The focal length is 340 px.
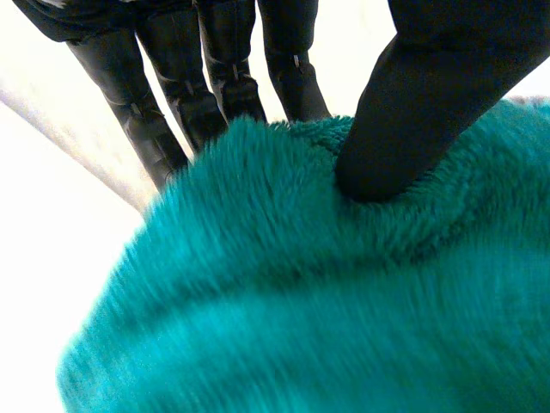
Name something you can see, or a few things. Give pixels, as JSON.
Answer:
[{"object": "green fleece", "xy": [301, 301]}]

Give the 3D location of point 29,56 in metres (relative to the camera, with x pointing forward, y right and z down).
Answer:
(0.450, -0.331, -0.206)

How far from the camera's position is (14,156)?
17.01 inches

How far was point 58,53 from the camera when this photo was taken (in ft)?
1.479

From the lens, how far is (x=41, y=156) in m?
0.448

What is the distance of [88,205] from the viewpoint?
1.433 feet

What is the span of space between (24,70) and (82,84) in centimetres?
7.9

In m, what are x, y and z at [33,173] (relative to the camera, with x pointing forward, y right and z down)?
(0.433, -0.315, -0.047)

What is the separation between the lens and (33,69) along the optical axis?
0.453 metres

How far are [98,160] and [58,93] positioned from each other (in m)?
0.103

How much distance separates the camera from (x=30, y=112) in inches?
18.11

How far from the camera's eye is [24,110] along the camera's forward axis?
1.507 ft

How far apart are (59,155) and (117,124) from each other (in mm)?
89

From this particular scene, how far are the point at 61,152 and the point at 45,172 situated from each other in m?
0.038

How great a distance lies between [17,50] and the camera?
449 mm
